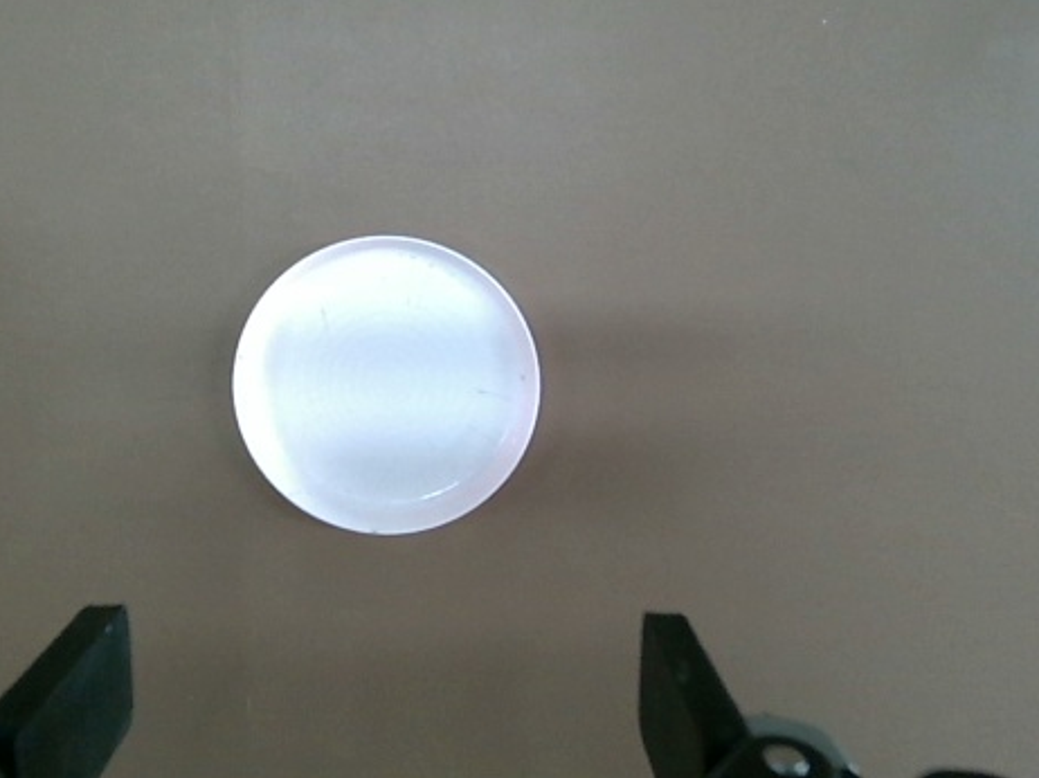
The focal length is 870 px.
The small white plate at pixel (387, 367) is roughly 18.5 cm across.
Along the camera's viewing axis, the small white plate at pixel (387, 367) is 54.1 cm out.
